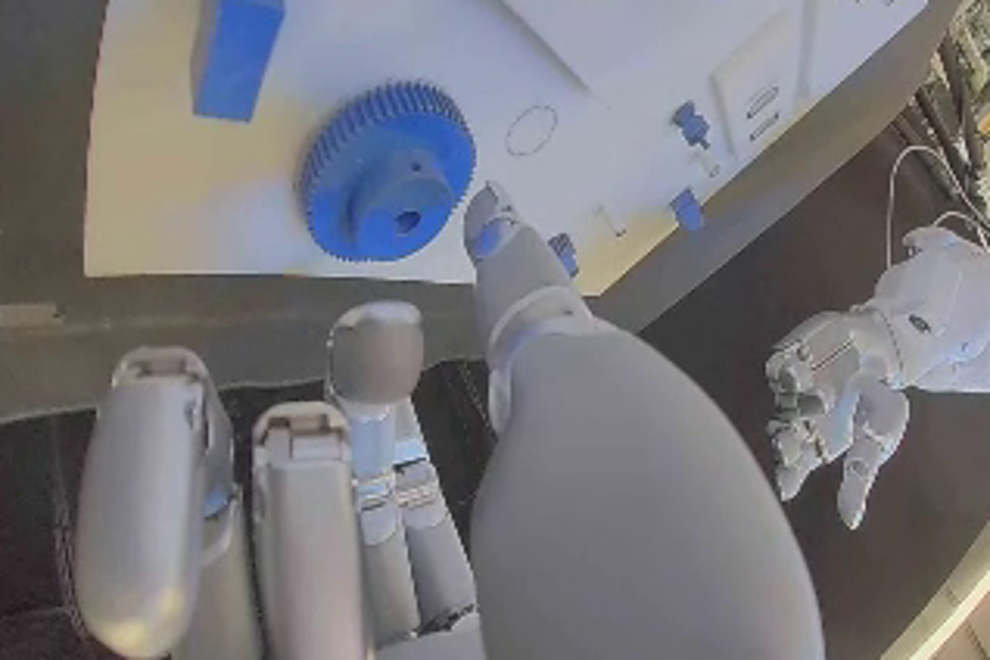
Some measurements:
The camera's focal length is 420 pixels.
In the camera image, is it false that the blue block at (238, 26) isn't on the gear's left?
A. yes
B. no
A.

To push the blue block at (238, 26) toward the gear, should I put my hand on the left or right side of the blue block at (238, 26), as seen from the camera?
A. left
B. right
A.

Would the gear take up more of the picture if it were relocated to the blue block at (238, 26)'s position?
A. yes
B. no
A.

